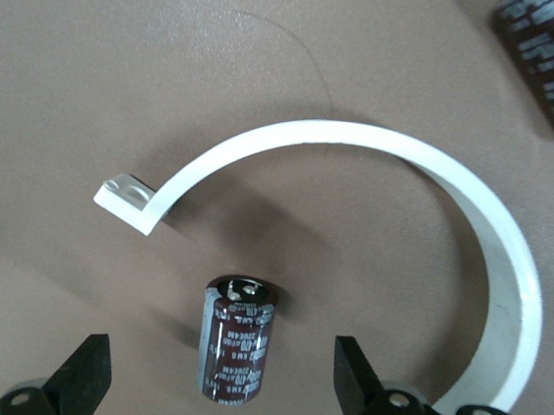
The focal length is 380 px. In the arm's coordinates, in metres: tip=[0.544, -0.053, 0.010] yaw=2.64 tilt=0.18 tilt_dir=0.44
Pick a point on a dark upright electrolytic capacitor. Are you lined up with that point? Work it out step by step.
Dark upright electrolytic capacitor: at (238, 341)
Spot straight below the gripper: (222, 356)
Offset right in the image ≈ 0.008 m
Offset up in the image ≈ 0.014 m
Image right, in the arm's axes = (cos(yaw), sin(yaw)) = (cos(2.64), sin(2.64)) = (-0.877, 0.481)
Image up, in the arm's axes = (-sin(yaw), cos(yaw)) = (-0.481, -0.877)
Move = offset right × image right + offset up × image up = 0.008 × (-0.877, 0.481) + 0.014 × (-0.481, -0.877) = (-0.014, -0.008) m
Goal = tip + move = (0.544, -0.053) + (-0.014, -0.008) = (0.530, -0.061) m
Distance to move = √((-0.014)² + (-0.008)²) = 0.016 m
Lined up (within 0.02 m)? 0.016 < 0.02, so yes
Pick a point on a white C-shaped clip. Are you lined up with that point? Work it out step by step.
White C-shaped clip: at (351, 135)
Spot straight below the gripper: (222, 356)
Offset right in the image ≈ 0.048 m
Offset up in the image ≈ 0.094 m
Image right, in the arm's axes = (cos(yaw), sin(yaw)) = (cos(2.64), sin(2.64)) = (-0.877, 0.481)
Image up, in the arm's axes = (-sin(yaw), cos(yaw)) = (-0.481, -0.877)
Move = offset right × image right + offset up × image up = 0.048 × (-0.877, 0.481) + 0.094 × (-0.481, -0.877) = (-0.087, -0.059) m
Goal = tip + move = (0.544, -0.053) + (-0.087, -0.059) = (0.457, -0.112) m
Distance to move = √((-0.087)² + (-0.059)²) = 0.105 m
Lined up (within 0.02 m)? 0.105 ≥ 0.02, so no
